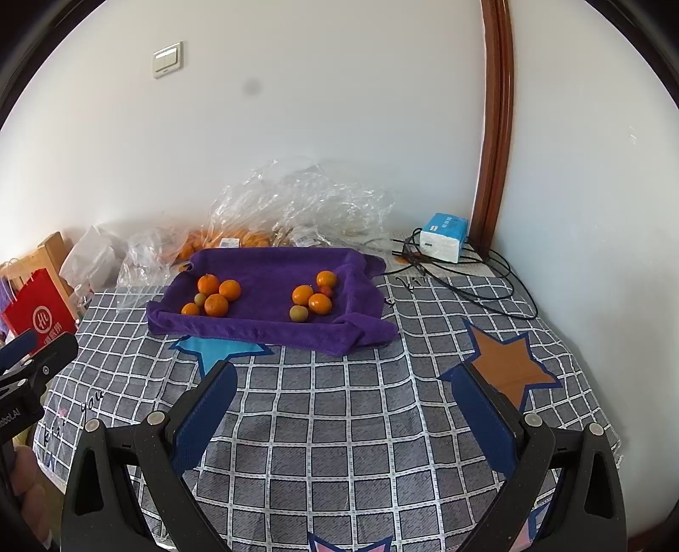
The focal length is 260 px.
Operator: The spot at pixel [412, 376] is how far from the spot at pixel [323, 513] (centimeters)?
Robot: 18.8 cm.
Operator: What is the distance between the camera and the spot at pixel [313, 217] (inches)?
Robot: 21.9 in.
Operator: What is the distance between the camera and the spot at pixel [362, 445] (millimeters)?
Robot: 240 mm.
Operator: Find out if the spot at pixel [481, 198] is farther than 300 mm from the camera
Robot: Yes.
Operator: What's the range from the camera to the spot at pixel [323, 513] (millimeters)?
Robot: 183 mm.
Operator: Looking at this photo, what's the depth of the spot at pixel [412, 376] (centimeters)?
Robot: 29.3 cm.
